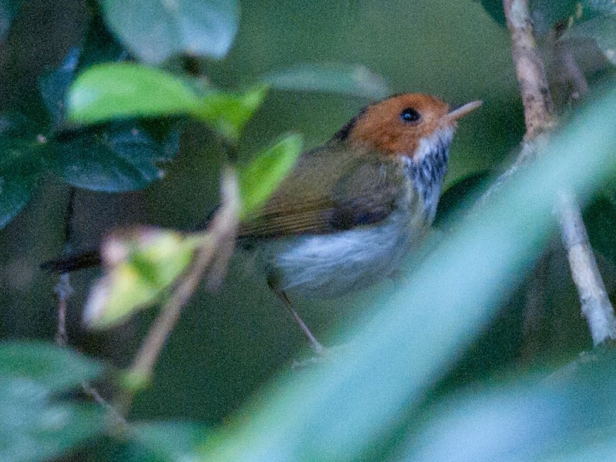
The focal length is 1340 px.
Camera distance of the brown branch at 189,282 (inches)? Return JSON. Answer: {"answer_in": 11.5}
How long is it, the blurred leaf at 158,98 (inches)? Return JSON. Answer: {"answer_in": 1.6}
